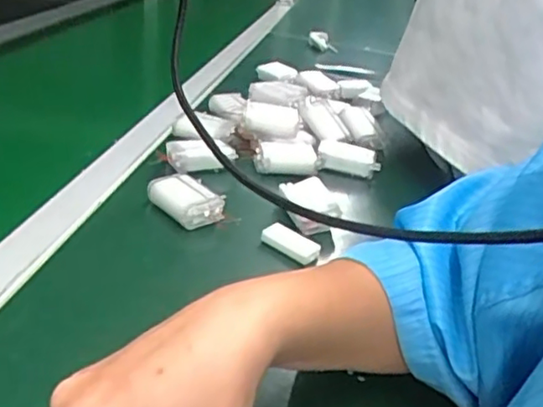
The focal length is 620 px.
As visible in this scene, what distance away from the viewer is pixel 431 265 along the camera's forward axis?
0.34m

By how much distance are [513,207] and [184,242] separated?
0.26 metres

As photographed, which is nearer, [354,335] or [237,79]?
[354,335]

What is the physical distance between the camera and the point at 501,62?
55.1cm

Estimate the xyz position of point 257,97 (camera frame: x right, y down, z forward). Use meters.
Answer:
(-0.016, -0.122, 0.715)

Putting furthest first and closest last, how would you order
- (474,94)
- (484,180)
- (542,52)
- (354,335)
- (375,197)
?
(375,197), (474,94), (542,52), (484,180), (354,335)

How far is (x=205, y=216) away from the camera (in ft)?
1.68

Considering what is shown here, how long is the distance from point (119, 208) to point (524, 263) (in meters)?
0.34

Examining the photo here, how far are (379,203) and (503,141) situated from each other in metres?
0.15

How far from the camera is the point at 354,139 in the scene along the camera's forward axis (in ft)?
2.35

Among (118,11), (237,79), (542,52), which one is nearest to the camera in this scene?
(542,52)

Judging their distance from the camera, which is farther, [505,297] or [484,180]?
[484,180]

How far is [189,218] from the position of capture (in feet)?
1.66

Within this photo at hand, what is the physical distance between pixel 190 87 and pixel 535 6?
48.6 centimetres

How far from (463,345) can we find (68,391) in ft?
0.65

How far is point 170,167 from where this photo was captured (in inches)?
23.29

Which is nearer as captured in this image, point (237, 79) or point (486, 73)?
point (486, 73)

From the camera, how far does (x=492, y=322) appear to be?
30.5 centimetres

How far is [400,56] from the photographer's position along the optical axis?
0.71 meters

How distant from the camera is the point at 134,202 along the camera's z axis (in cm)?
53.8

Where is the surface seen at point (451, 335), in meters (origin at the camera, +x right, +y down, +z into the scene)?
(0.095, 0.069, 0.329)

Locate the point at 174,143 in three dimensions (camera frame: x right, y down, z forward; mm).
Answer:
(-95, -59, 608)

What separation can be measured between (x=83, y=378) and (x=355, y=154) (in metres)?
0.47
